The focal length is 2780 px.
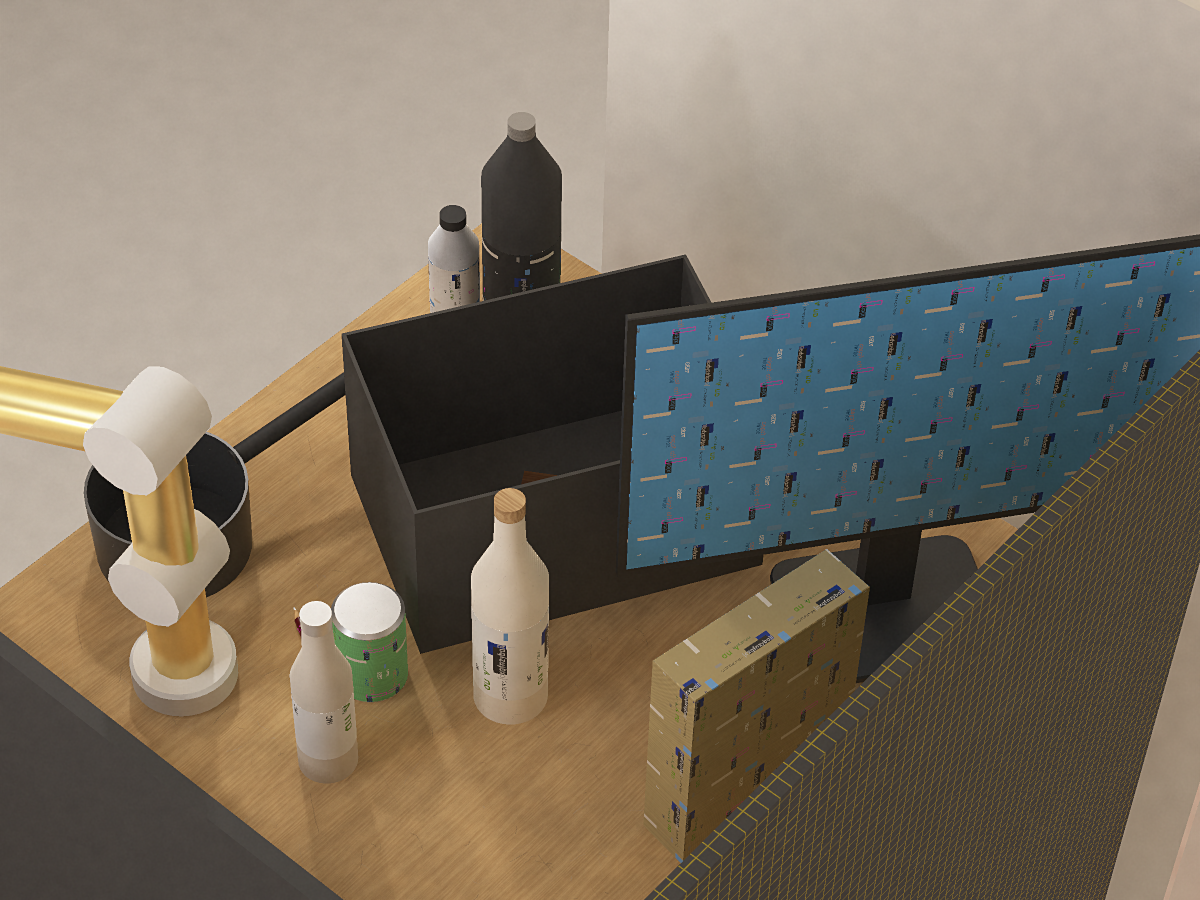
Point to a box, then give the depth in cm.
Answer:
(748, 697), 257.5 cm

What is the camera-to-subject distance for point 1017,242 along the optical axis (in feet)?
10.053

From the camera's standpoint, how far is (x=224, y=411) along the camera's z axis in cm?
426.5

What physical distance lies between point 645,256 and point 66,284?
1277 mm

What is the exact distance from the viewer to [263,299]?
14.533 feet

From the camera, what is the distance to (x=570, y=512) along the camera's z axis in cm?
278.9

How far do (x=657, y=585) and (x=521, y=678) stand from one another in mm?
231

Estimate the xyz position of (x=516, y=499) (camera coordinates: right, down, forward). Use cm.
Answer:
(-7.9, 4.7, 261.7)

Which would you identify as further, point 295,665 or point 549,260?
point 549,260

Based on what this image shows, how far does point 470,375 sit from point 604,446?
0.185 meters

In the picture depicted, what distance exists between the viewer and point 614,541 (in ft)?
9.339

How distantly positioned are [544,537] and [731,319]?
0.382 metres

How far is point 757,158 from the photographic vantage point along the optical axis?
3284 millimetres

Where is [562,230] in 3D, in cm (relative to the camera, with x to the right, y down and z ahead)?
(-6.1, -35.9, 455.2)

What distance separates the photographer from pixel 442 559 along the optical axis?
277.3cm

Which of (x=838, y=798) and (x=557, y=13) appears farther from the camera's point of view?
(x=557, y=13)

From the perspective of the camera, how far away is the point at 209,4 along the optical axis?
4.924 meters

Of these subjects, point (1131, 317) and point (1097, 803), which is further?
point (1097, 803)
